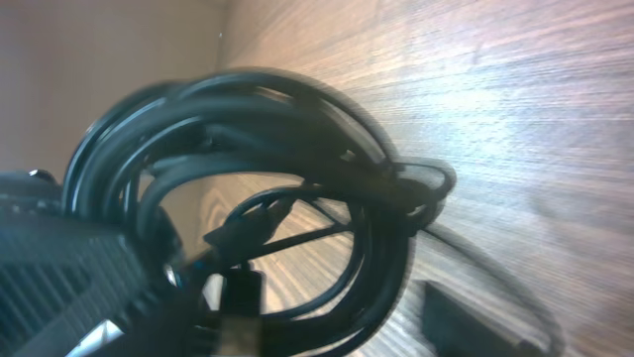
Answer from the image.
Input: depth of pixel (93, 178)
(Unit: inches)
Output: 3
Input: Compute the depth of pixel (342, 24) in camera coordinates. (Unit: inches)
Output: 13
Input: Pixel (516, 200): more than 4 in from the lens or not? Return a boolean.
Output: True
